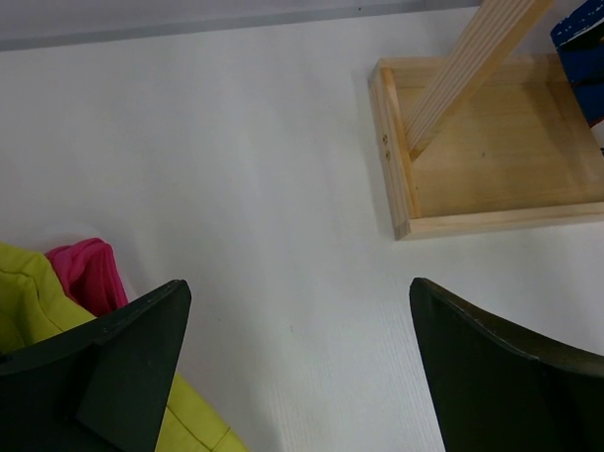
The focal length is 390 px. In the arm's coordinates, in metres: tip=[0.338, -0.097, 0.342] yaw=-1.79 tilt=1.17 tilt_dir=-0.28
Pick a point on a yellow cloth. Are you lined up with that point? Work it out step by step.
Yellow cloth: pixel (23, 307)
Where the gripper would land if lowered vertically: (269, 333)
Offset right in the picture ≈ -0.196 m
Offset up in the picture ≈ 0.011 m
Picture right, in the arm's axes = (cos(yaw), sin(yaw)) = (cos(-1.79), sin(-1.79)) = (-0.217, -0.976)
Picture up, in the arm's axes = (-sin(yaw), cos(yaw)) = (0.976, -0.217)
Move = offset right × picture right + offset up × picture up = -0.196 × (-0.217, -0.976) + 0.011 × (0.976, -0.217) = (0.053, 0.189) m
Goal = tip + move = (0.338, -0.097) + (0.053, 0.189) = (0.391, 0.092) m
Distance to move = √(0.053² + 0.189²) = 0.196 m
Lined up (within 0.02 m)? 0.196 ≥ 0.02, so no
